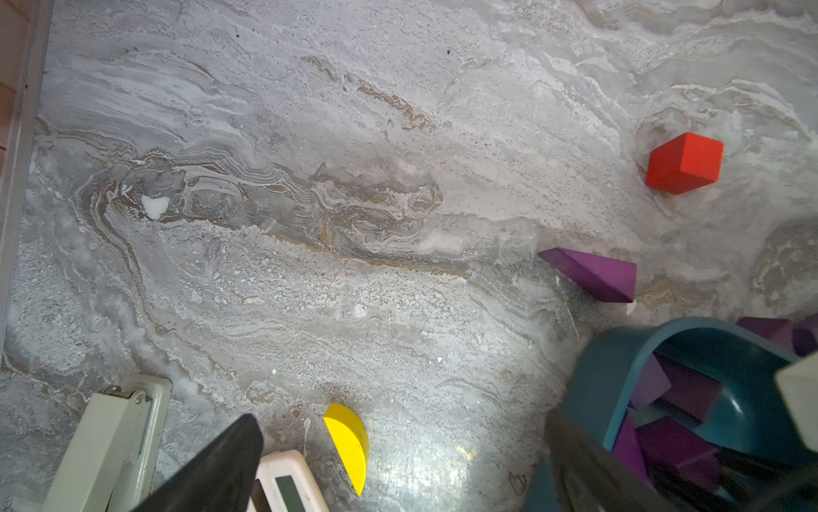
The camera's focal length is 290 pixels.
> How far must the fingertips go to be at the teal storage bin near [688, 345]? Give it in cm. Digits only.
23
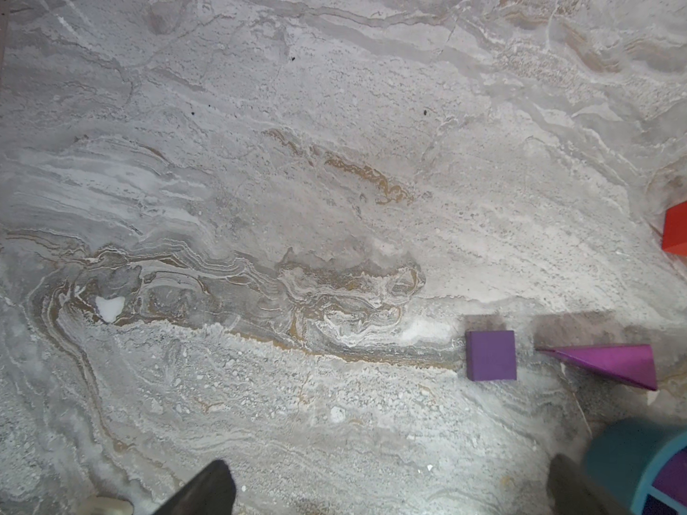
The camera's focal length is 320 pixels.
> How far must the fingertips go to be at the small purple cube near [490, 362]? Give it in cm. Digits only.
13
